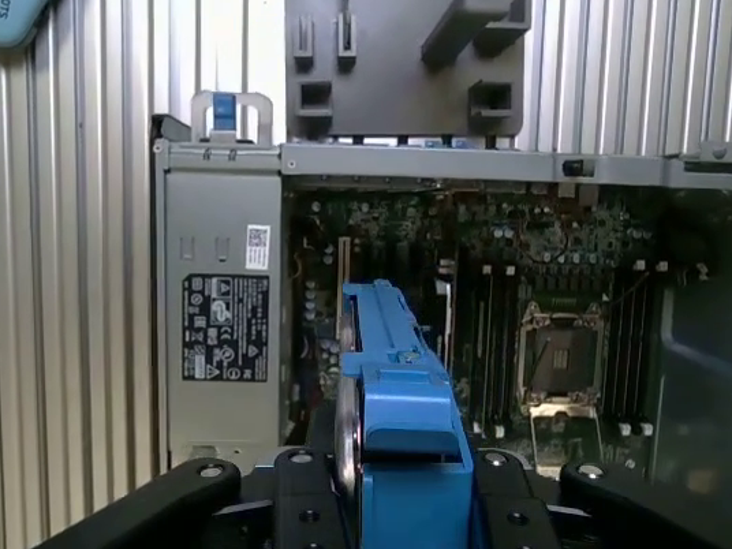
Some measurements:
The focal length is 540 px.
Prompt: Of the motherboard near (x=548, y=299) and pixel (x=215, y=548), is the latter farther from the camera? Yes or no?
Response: No

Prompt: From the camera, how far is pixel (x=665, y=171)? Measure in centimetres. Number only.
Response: 33.0

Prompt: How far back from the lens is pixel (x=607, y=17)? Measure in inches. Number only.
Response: 18.5

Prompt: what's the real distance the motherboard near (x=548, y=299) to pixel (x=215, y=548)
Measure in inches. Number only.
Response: 16.6

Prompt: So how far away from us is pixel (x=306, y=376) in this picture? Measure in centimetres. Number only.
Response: 46.3

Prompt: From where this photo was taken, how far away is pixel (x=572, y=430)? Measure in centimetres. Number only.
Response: 50.2

